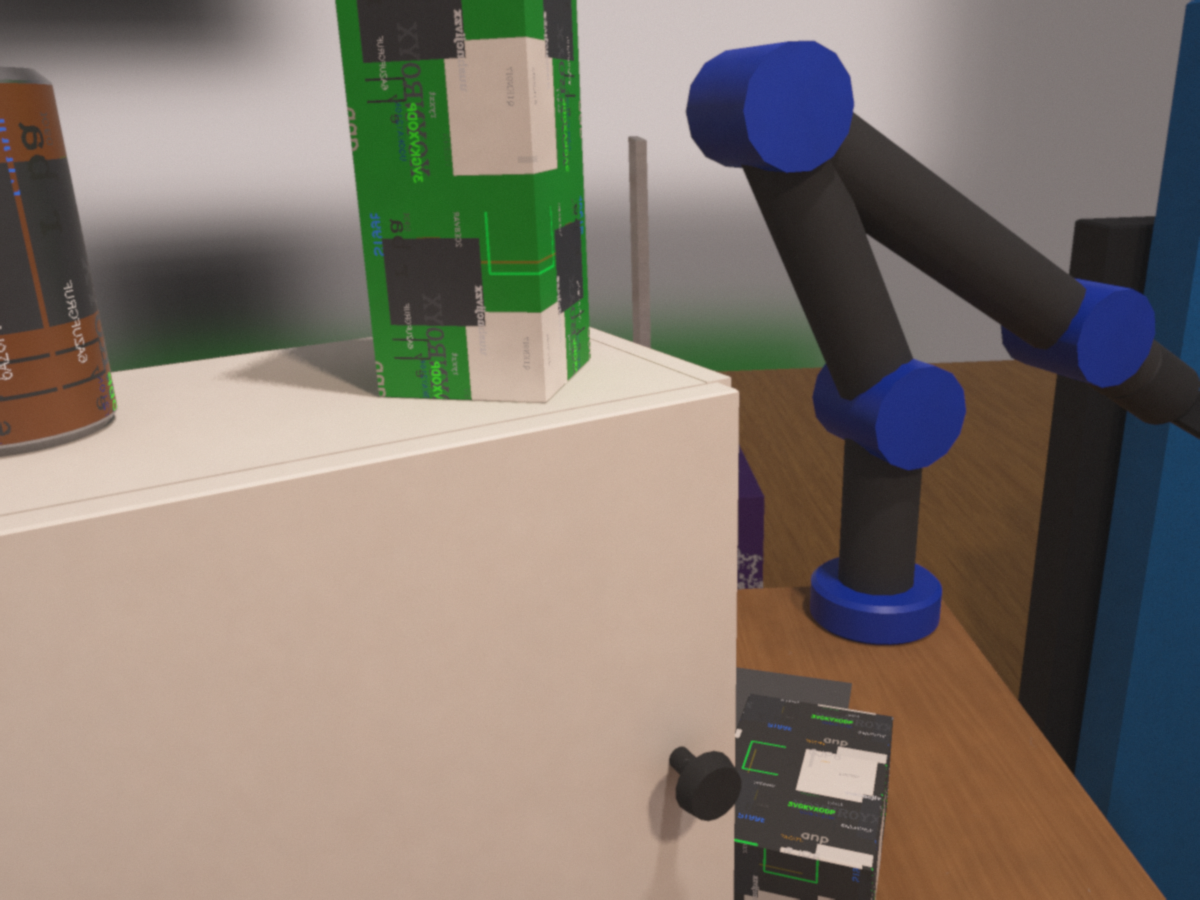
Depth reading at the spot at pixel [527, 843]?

388 mm

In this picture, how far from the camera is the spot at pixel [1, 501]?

291 mm

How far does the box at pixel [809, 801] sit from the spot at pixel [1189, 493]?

1157 mm

